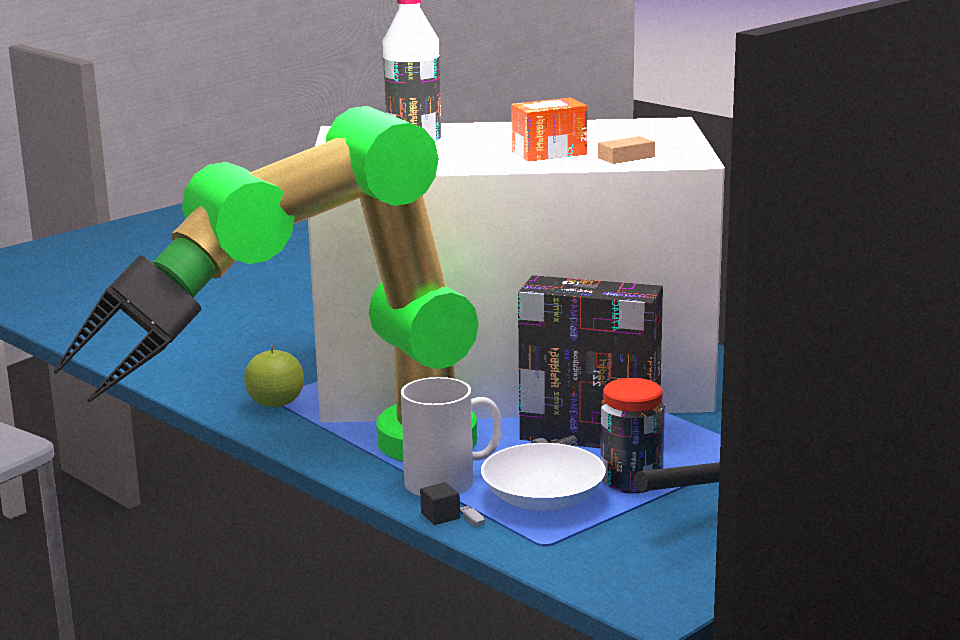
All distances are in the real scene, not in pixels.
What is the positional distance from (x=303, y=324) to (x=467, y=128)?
42.2cm

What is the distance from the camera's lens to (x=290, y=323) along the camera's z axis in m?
2.303

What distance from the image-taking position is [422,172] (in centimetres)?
172.2

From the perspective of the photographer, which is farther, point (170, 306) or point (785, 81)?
point (170, 306)

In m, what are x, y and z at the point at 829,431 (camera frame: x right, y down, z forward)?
(0.317, 0.101, 1.417)

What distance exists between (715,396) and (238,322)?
0.745m

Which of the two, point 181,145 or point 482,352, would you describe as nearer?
point 482,352

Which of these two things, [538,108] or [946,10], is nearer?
[946,10]

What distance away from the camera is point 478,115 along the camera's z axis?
608.5cm

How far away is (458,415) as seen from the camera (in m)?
1.736

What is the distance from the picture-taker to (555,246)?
1887 mm

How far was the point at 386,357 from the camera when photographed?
76.06 inches

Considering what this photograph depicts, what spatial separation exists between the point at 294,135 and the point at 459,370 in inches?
135.99

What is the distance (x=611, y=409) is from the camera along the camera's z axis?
1.736m

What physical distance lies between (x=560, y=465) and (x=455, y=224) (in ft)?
1.038

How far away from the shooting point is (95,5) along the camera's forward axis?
177.08 inches

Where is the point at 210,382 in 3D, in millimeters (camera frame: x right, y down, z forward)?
(-362, 84, 2098)
